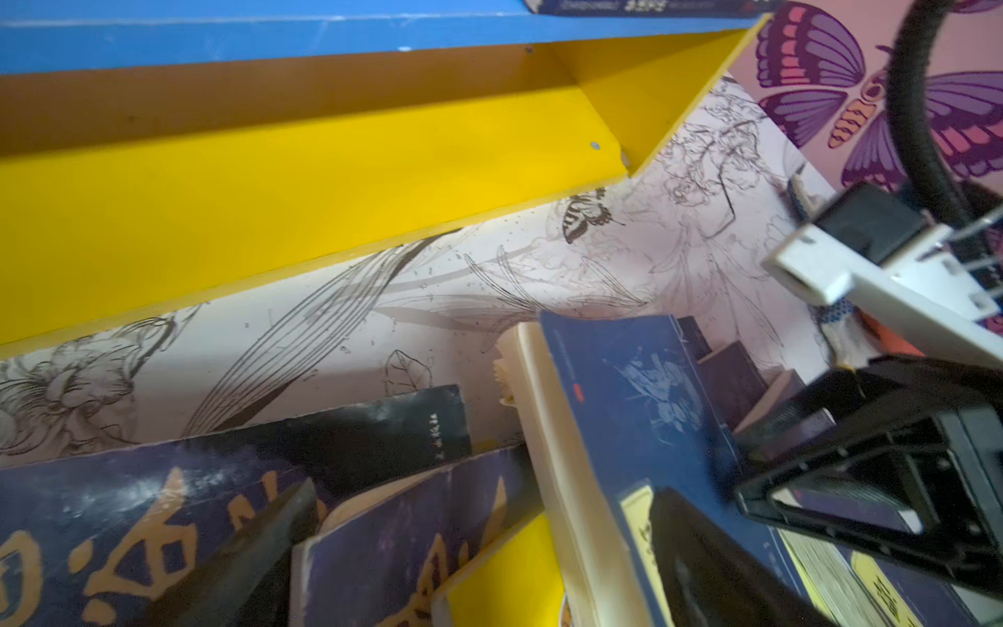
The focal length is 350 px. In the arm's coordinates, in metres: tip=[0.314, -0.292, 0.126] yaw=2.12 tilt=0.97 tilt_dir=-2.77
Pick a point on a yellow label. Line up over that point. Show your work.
Yellow label: at (635, 506)
Going straight down, the gripper lands at: (451, 508)
Offset right in the picture: about 0.075 m
Offset up in the picture: about 0.000 m
Picture right, in the arm's axes = (cos(yaw), sin(yaw)) = (cos(2.12), sin(2.12)) = (-0.522, 0.853)
Picture up, in the arm's axes = (-sin(yaw), cos(yaw)) = (-0.853, -0.522)
Move = offset right * picture right + offset up * picture up = 0.075 * (-0.522, 0.853) + 0.000 * (-0.853, -0.522) = (-0.039, 0.064) m
New position = tip + move = (0.314, -0.292) + (-0.039, 0.064) = (0.275, -0.228) m
Distance to move = sqrt((-0.039)^2 + 0.064^2) = 0.075 m
Lined up to begin with (within 0.02 m)? 0.075 >= 0.02, so no
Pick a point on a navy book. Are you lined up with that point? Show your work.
Navy book: at (656, 438)
Going straight down, the gripper lands at: (451, 508)
Offset right in the picture: about 0.101 m
Offset up in the picture: about 0.026 m
Picture right, in the arm's axes = (cos(yaw), sin(yaw)) = (cos(2.12), sin(2.12)) = (-0.522, 0.853)
Picture up, in the arm's axes = (-sin(yaw), cos(yaw)) = (-0.853, -0.522)
Move = offset right * picture right + offset up * picture up = 0.101 * (-0.522, 0.853) + 0.026 * (-0.853, -0.522) = (-0.075, 0.073) m
New position = tip + move = (0.314, -0.292) + (-0.075, 0.073) = (0.239, -0.219) m
Distance to move = sqrt((-0.075)^2 + 0.073^2) = 0.105 m
Lined up (within 0.02 m)? 0.105 >= 0.02, so no
